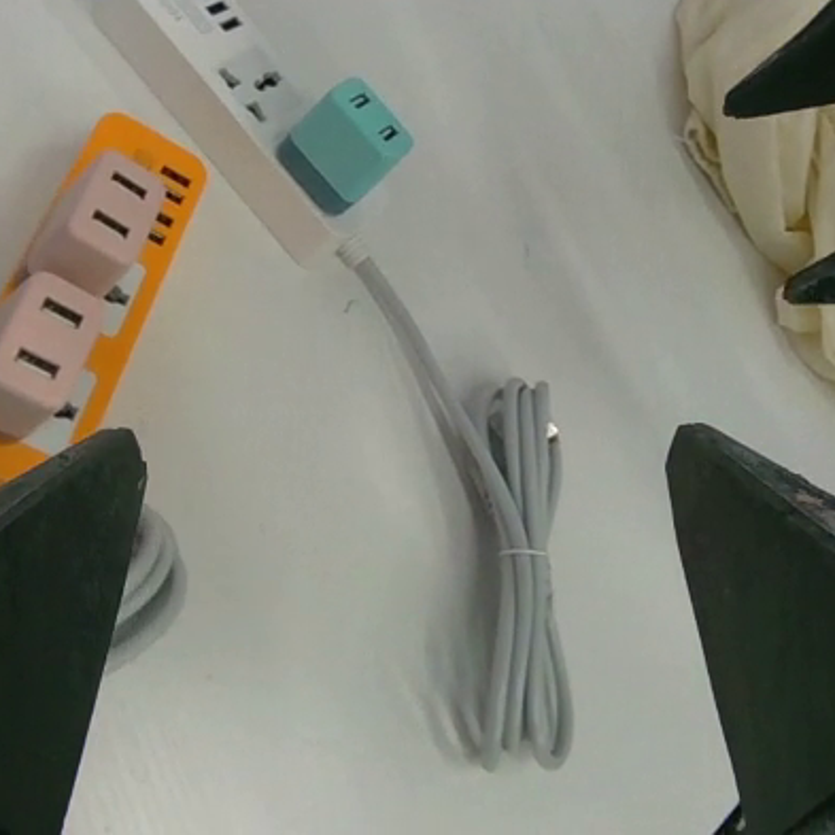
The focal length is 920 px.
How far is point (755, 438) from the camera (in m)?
0.598
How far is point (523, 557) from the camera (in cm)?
40.6
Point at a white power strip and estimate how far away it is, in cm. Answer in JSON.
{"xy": [185, 37], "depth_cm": 40.4}
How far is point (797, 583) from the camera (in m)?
0.100
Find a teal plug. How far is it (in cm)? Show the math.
Pixel: (347, 143)
Endpoints: (301, 189), (385, 104)
Size in the image = √((385 - 301)² + (189 - 104)²) = 120 px
Real size ≈ 5.3 cm
Depth = focal length · real size / size in the image = 920 · 5.3 / 120 = 40.6 cm
